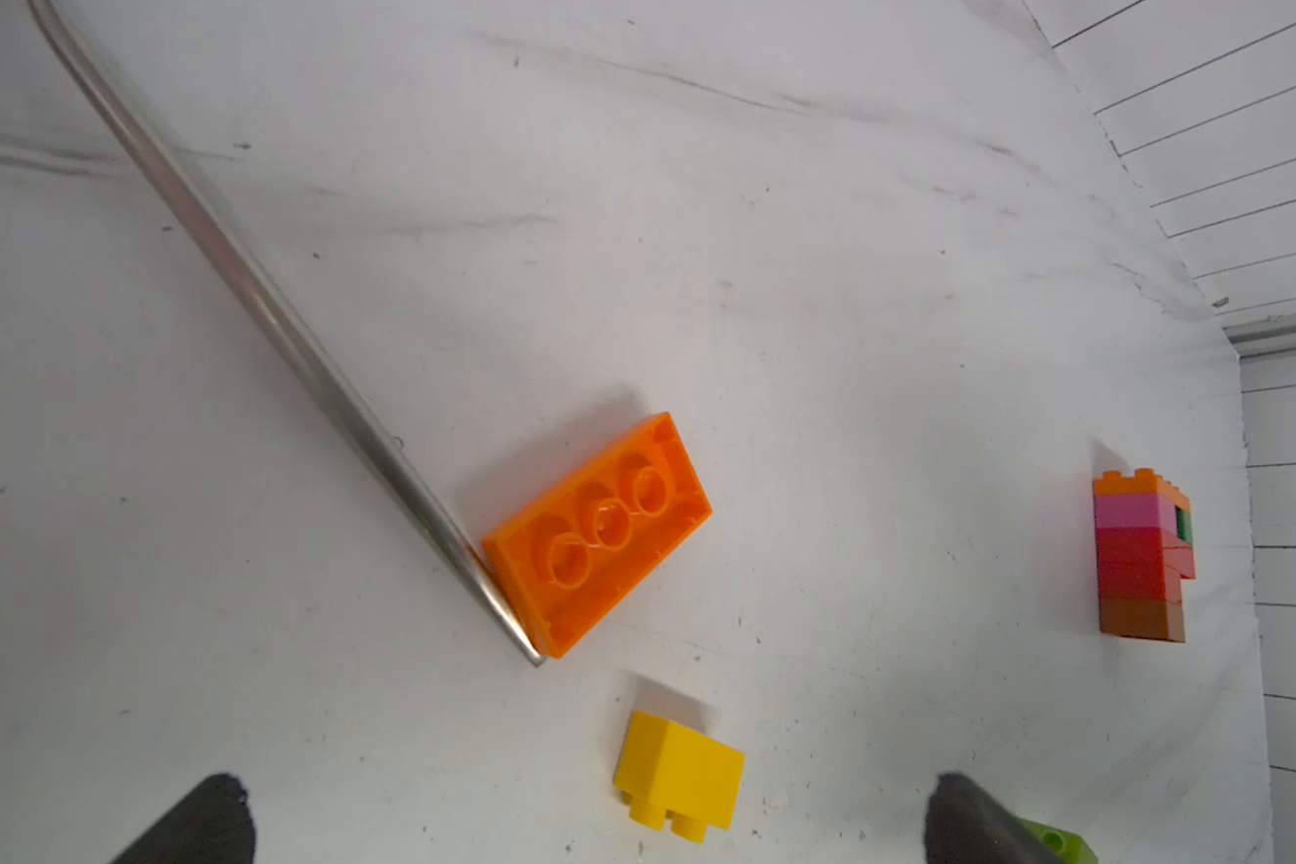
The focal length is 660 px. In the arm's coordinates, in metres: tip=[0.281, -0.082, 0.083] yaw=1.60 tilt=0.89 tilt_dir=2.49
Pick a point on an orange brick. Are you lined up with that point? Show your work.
Orange brick: at (596, 532)
Where the gripper would land if it went straight down: (398, 718)
Offset right in the image ≈ 0.045 m
Offset up in the image ≈ 0.039 m
Image right, in the arm's axes = (cos(yaw), sin(yaw)) = (cos(1.60), sin(1.60)) = (-0.029, 1.000)
Image up, in the arm's axes = (-sin(yaw), cos(yaw)) = (-1.000, -0.029)
Move = offset right × image right + offset up × image up = 0.045 × (-0.029, 1.000) + 0.039 × (-1.000, -0.029) = (-0.040, 0.044) m
Target = tip + move = (0.281, -0.082) + (-0.040, 0.044) = (0.241, -0.038) m
Distance to move = √((-0.040)² + 0.044²) = 0.059 m
Lined up (within 0.02 m)? 0.059 ≥ 0.02, so no
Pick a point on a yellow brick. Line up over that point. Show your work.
Yellow brick: at (679, 771)
Where the gripper would land if it went straight down: (398, 718)
Offset right in the image ≈ 0.071 m
Offset up in the image ≈ -0.018 m
Image right, in the arm's axes = (cos(yaw), sin(yaw)) = (cos(1.60), sin(1.60)) = (-0.029, 1.000)
Image up, in the arm's axes = (-sin(yaw), cos(yaw)) = (-1.000, -0.029)
Move = offset right × image right + offset up × image up = 0.071 × (-0.029, 1.000) + (-0.018) × (-1.000, -0.029) = (0.016, 0.072) m
Target = tip + move = (0.281, -0.082) + (0.016, 0.072) = (0.297, -0.010) m
Distance to move = √(0.016² + 0.072²) = 0.074 m
Lined up before the move (within 0.02 m)? 0.074 ≥ 0.02, so no
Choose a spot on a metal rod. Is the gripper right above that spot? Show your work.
Metal rod: at (217, 244)
Where the gripper would land if it went straight down: (398, 718)
Offset right in the image ≈ -0.044 m
Offset up in the image ≈ 0.090 m
Image right, in the arm's axes = (cos(yaw), sin(yaw)) = (cos(1.60), sin(1.60)) = (-0.029, 1.000)
Image up, in the arm's axes = (-sin(yaw), cos(yaw)) = (-1.000, -0.029)
Move = offset right × image right + offset up × image up = -0.044 × (-0.029, 1.000) + 0.090 × (-1.000, -0.029) = (-0.089, -0.047) m
Target = tip + move = (0.281, -0.082) + (-0.089, -0.047) = (0.192, -0.129) m
Distance to move = √((-0.089)² + (-0.047)²) = 0.101 m
Lined up (within 0.02 m)? 0.101 ≥ 0.02, so no
